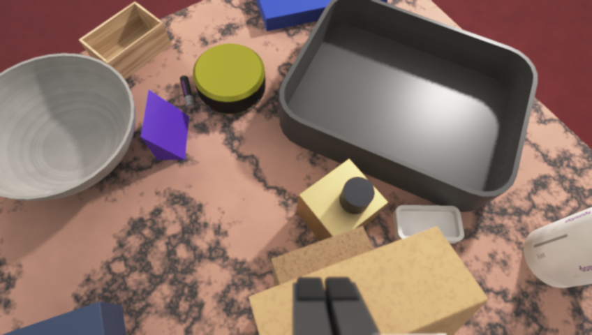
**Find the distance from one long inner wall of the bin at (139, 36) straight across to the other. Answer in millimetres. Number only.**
47

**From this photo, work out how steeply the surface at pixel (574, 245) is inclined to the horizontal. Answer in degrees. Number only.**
90

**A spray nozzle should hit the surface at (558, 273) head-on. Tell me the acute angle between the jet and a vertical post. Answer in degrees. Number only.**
90

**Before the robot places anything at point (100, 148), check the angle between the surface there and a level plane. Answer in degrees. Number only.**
1

